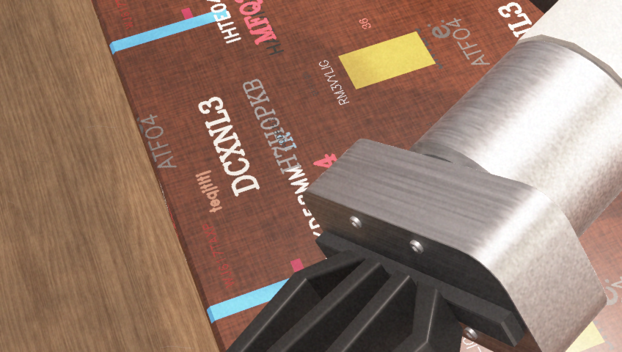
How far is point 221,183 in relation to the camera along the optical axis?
1.790 feet

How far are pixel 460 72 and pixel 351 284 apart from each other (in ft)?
0.89

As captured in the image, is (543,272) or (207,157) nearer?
(543,272)

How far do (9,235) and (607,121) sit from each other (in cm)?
121.5

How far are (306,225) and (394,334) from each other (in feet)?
0.67

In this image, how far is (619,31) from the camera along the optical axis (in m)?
0.35

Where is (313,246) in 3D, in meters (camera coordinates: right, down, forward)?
(0.001, 0.036, 0.522)

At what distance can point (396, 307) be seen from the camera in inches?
12.93

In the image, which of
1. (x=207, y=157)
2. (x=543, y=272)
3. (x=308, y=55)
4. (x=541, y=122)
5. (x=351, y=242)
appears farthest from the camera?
(x=308, y=55)

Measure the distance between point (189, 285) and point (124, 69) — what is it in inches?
31.98

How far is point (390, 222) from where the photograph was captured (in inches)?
12.89

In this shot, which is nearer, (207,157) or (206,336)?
(207,157)

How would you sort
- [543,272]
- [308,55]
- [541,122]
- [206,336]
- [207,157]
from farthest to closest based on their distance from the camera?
[206,336] → [308,55] → [207,157] → [541,122] → [543,272]

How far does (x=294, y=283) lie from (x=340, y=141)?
0.21 m

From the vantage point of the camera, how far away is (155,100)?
57.9 cm

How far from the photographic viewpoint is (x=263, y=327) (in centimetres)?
35.2

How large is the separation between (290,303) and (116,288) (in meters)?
1.06

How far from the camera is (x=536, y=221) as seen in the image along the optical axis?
30.0cm

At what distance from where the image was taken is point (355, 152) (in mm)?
373

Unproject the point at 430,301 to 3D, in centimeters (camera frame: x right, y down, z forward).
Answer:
(3.7, 3.9, 31.6)

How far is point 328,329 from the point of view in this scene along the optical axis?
0.34m

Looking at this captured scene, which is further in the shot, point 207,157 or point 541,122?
point 207,157

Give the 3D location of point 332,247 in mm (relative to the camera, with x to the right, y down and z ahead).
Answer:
(8, 27, 375)
